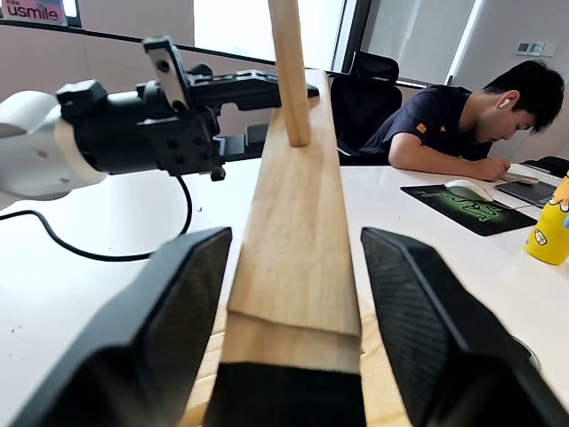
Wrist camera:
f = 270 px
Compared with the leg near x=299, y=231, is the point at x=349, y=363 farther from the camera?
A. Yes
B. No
B
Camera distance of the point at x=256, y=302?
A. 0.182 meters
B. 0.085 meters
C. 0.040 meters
B
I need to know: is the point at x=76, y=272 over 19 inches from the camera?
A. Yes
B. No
B
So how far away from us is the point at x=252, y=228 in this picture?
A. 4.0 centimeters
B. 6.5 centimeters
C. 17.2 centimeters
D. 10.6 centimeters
D
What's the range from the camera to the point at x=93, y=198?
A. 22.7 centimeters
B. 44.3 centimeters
B
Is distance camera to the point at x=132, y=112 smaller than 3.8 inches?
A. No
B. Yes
A
